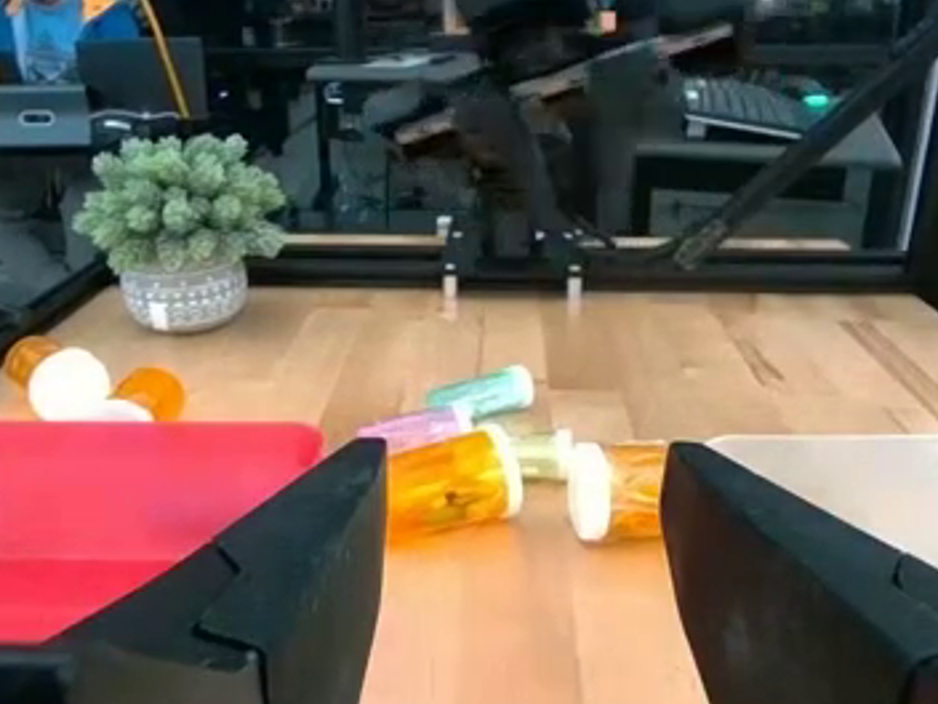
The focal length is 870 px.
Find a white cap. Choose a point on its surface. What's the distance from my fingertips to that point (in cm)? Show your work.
Where the fingertips would meet: at (532, 485), depth ≈ 11.0 cm
White cap: at (590, 468), depth ≈ 40.6 cm
Forward = object depth - fingertip depth = 40.6 - 11.0 = 29.6 cm
Right of the fingertips ≈ 5.4 cm
Down from the fingertips ≈ 4.4 cm
Total distance = sqrt(forward^2 + right^2 + down^2) = sqrt(29.6^2 + 5.4^2 + 4.4^2) = 30.4 cm
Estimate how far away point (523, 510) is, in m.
0.437
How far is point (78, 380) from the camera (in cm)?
51.0
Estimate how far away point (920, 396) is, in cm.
56.1
